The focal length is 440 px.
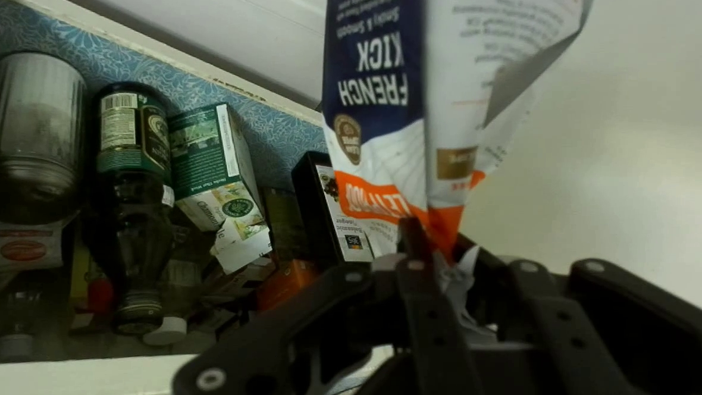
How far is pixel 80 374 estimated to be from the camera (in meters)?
0.23

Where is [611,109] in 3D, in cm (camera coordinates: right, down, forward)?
(28.6, -9.7, 48.4)

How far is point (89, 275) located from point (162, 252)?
0.521 feet

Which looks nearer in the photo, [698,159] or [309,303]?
[309,303]

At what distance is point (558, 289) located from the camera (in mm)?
116

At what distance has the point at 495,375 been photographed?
0.09m

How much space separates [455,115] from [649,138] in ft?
1.40

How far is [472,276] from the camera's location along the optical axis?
129 millimetres

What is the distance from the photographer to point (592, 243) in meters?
0.48

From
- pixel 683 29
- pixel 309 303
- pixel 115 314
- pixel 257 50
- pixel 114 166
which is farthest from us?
pixel 257 50

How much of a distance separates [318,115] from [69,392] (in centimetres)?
40.9

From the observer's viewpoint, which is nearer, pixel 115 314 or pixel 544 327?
pixel 544 327

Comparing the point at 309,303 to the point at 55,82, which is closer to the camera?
the point at 309,303

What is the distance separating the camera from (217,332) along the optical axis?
58.6cm

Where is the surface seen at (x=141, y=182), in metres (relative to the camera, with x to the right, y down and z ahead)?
(-0.175, -0.013, 0.362)

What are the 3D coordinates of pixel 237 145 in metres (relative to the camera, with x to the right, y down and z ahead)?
(-0.120, -0.055, 0.459)

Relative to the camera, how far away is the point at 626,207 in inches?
18.03

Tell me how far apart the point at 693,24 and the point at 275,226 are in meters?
0.51

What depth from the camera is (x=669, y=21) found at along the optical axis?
1.468ft

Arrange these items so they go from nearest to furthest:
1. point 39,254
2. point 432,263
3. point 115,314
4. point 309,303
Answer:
point 309,303 < point 432,263 < point 115,314 < point 39,254

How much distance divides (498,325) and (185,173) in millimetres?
390

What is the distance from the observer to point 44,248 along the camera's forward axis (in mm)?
402

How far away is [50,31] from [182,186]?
6.55 inches
